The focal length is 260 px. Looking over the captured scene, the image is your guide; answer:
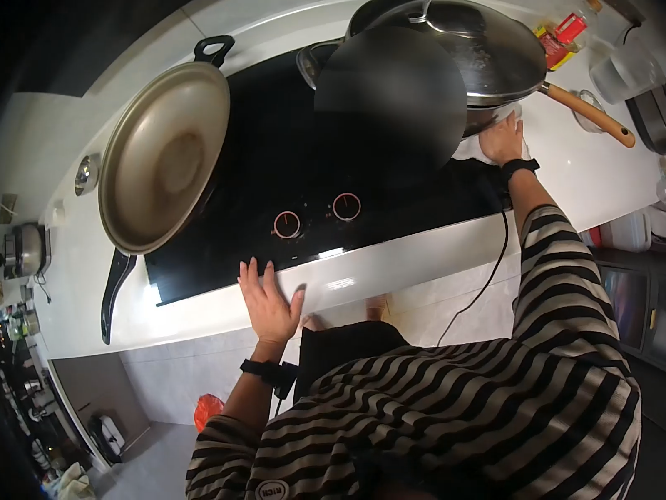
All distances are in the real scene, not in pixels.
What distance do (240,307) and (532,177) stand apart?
0.540m

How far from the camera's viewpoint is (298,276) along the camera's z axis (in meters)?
0.440

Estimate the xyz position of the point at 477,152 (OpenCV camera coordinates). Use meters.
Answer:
(0.246, -0.175, 0.373)

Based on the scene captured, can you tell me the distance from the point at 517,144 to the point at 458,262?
10.12 inches

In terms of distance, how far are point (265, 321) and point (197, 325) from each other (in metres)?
0.193

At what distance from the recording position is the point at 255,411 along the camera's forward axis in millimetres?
308

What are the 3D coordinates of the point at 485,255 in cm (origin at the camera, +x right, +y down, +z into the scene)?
(27.0, 0.8, 39.9)

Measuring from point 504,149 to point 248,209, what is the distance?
1.764ft

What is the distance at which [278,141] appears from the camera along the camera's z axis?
1.790ft

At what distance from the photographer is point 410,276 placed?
0.419 m

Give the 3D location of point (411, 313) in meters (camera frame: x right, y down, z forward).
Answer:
(0.380, 0.309, 1.172)

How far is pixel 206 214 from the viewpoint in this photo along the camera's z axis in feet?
1.765

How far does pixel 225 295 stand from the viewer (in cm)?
45.6

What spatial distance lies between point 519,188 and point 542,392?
0.280 m

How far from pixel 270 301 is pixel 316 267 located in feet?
0.321

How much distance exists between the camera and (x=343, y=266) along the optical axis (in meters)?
0.427

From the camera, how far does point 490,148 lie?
35.3cm

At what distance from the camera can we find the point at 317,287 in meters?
0.435
